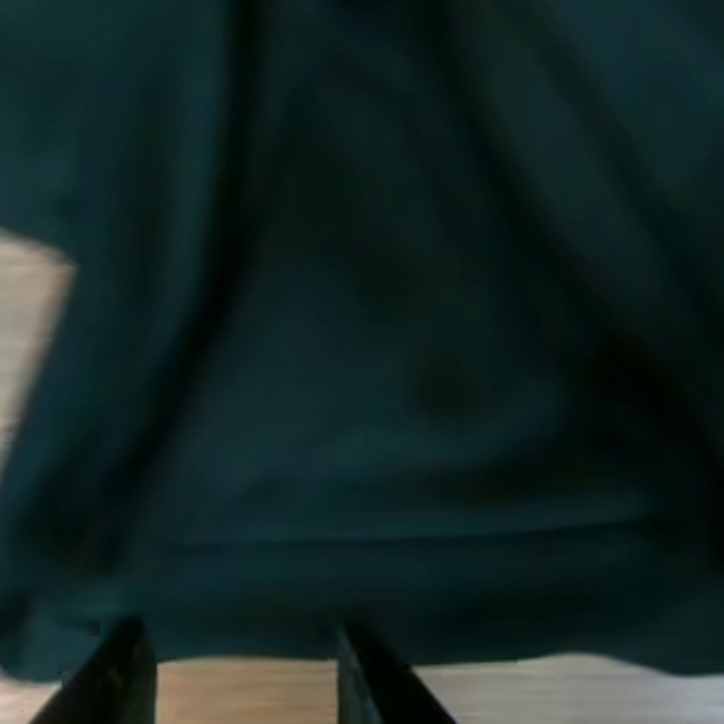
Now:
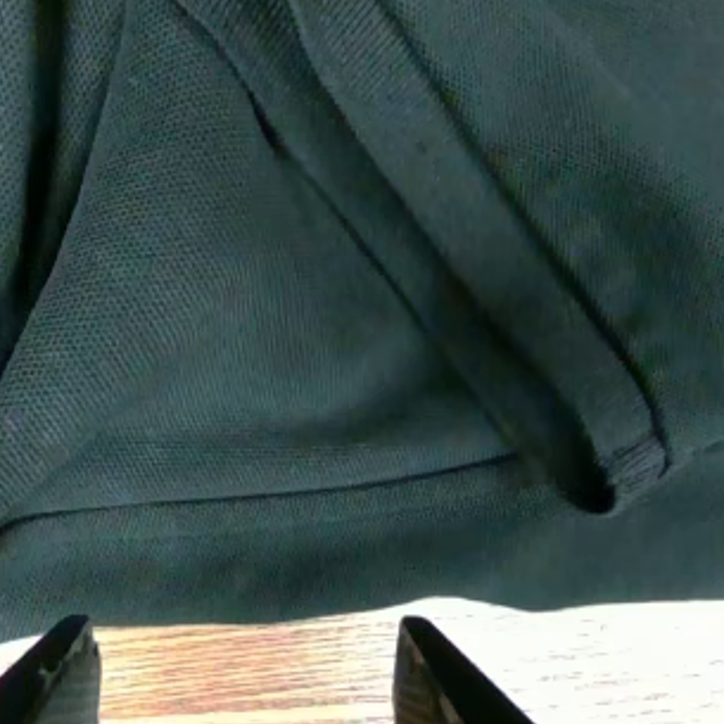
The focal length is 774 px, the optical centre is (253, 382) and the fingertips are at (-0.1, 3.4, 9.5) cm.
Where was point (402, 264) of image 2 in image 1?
[559, 322]
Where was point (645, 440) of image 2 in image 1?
out of view
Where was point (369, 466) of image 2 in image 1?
[515, 516]
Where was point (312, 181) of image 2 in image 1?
[477, 238]
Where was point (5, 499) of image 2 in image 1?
[166, 528]
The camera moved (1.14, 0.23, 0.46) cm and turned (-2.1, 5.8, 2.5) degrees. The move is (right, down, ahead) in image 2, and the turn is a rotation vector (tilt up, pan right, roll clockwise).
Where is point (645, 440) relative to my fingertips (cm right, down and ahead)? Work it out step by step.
In image 1: out of view, so can't triangulate
Estimated depth ≈ 15.2 cm
Right of the camera = (x − centre x) × depth ÷ focal length = (645 − 253) × 15.2 ÷ 774 = 7.7 cm
Down from the camera = (y − centre y) × depth ÷ focal length = (440 − 382) × 15.2 ÷ 774 = 1.1 cm
From the fingertips = (right, down, depth) − fingertips = (7.7, 1.1, 15.2) − (-0.1, 3.4, 9.5) = (7.8, -2.3, 5.7) cm
Between the fingers? no
